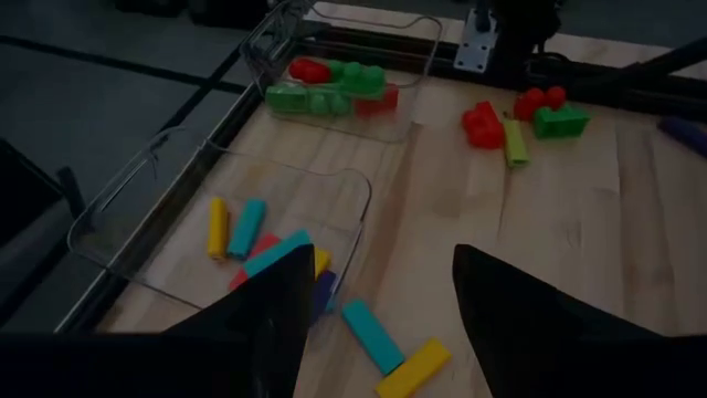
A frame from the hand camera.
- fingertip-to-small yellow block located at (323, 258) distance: 289 millimetres
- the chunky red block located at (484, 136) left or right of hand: Right
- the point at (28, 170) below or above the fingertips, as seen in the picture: Above
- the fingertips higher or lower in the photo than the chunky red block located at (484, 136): Lower
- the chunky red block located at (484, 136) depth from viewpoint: 485 millimetres
